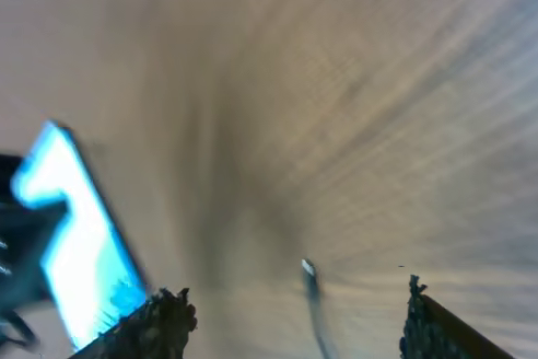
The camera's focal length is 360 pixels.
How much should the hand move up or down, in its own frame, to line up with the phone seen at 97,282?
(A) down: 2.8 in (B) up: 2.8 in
A
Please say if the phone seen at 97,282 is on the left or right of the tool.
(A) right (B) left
B
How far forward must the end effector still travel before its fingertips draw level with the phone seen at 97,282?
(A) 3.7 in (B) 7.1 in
A
